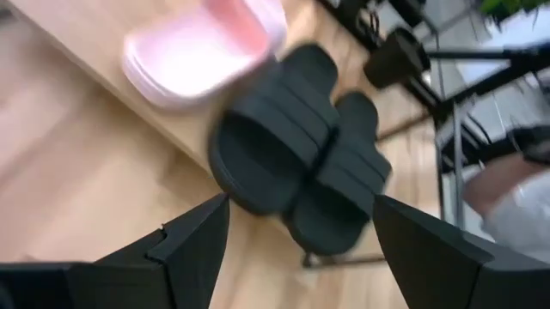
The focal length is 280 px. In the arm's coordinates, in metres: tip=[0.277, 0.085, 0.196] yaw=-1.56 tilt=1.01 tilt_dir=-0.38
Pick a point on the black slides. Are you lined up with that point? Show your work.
Black slides: pixel (296, 154)
Going straight down, the gripper lands at: (176, 274)
Gap right in the image ≈ 0.066 m
Gap up in the image ≈ 0.095 m
Image right, in the arm's axes = (cos(yaw), sin(yaw)) = (cos(-1.56), sin(-1.56)) = (0.011, -1.000)
Image up, in the arm's axes = (-sin(yaw), cos(yaw)) = (1.000, 0.011)
Move = gap right × image right + gap up × image up = 0.066 × (0.011, -1.000) + 0.095 × (1.000, 0.011) = (0.096, -0.065) m
Target = tip + move = (0.277, 0.085) + (0.096, -0.065) = (0.373, 0.020) m
Length of the move = √(0.096² + (-0.065)²) = 0.116 m
Lined up (within 0.02 m)? 0.116 ≥ 0.02, so no
